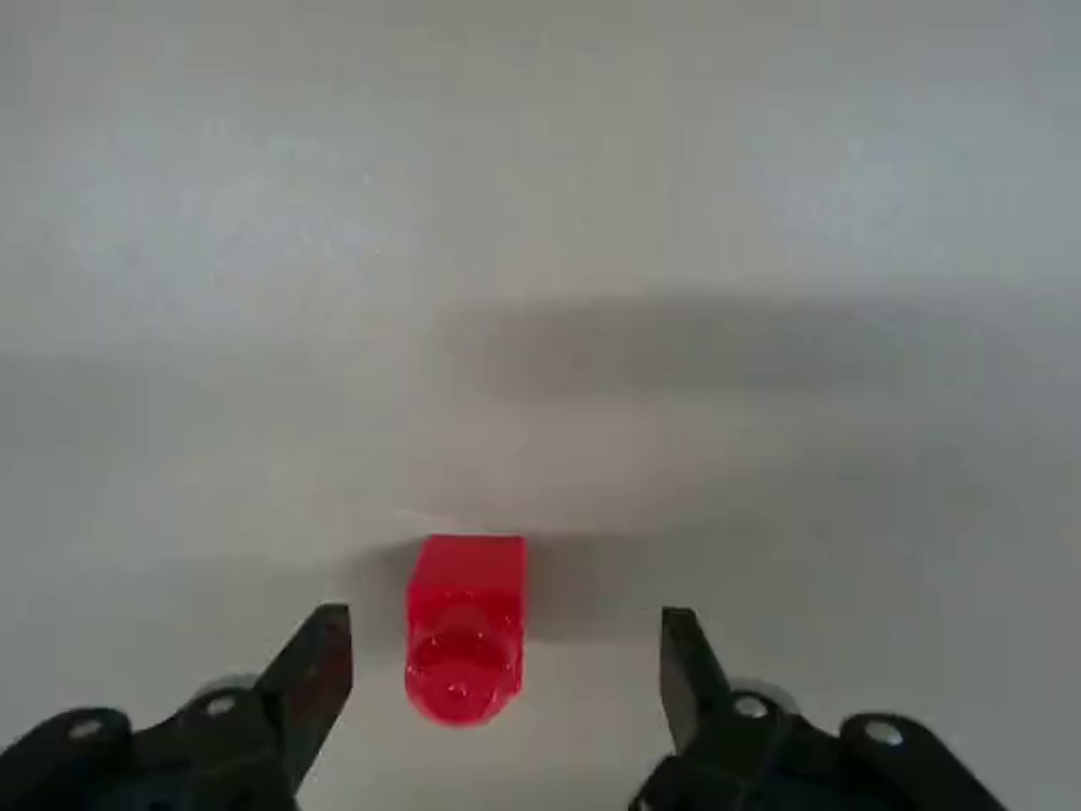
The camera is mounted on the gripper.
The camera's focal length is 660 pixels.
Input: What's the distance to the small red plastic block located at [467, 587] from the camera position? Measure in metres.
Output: Approximately 0.168 m.
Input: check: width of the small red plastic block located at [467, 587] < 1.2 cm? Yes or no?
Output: No.
